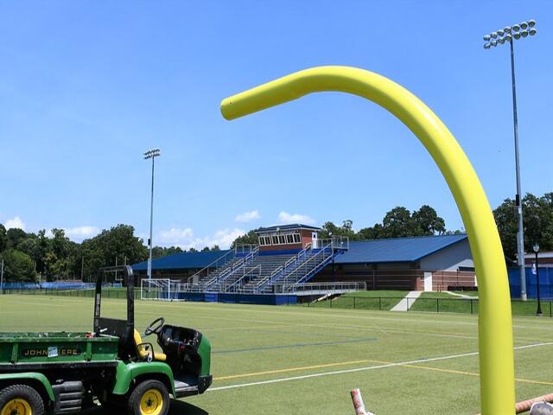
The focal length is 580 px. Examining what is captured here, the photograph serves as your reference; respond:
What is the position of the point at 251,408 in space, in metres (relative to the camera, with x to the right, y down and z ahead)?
(-0.37, 2.94, 8.48)

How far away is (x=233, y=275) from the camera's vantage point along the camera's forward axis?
67.6 metres

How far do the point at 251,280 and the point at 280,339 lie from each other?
47.0 metres

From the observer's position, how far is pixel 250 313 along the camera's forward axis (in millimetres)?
35219

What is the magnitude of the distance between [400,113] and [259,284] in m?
57.2

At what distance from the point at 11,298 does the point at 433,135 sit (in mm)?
65556

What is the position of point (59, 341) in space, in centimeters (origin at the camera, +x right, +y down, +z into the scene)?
(-262, 161, 699)

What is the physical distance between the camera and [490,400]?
2.98m

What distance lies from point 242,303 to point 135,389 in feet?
158

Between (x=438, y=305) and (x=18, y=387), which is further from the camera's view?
(x=438, y=305)

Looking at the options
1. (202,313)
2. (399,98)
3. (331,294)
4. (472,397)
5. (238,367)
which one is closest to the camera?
(399,98)

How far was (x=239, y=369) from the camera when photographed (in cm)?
1221

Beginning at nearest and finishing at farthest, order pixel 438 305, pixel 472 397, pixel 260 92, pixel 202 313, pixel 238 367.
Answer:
1. pixel 260 92
2. pixel 472 397
3. pixel 238 367
4. pixel 202 313
5. pixel 438 305

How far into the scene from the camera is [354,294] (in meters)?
55.6

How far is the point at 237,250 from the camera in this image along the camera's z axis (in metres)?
76.4

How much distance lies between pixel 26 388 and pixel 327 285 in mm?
52861

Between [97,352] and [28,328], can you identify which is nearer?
[97,352]

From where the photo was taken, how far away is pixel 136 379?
7418 millimetres

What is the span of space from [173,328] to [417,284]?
5196cm

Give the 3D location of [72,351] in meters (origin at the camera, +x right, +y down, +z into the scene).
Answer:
(-2.49, 1.76, 7.09)

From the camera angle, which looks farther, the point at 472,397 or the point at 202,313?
the point at 202,313

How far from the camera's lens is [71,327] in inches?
903

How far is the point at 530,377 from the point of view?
11477 mm
